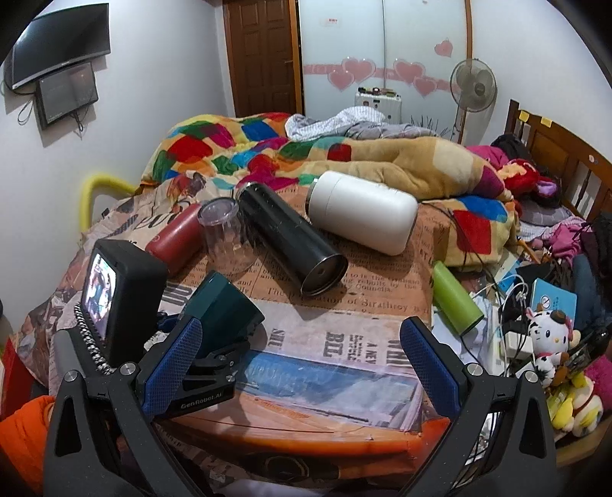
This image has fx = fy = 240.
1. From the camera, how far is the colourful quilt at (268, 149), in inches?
Estimated at 30.9 in.
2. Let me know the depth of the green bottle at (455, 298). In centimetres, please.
Roughly 38.2 cm from the viewpoint.
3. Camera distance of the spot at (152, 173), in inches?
I'd say 30.5 in.
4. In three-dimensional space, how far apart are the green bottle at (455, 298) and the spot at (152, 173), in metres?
Close to 1.052 m.
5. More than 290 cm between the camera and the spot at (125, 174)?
No
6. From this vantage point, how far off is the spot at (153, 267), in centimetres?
Looks like 11.4 cm.
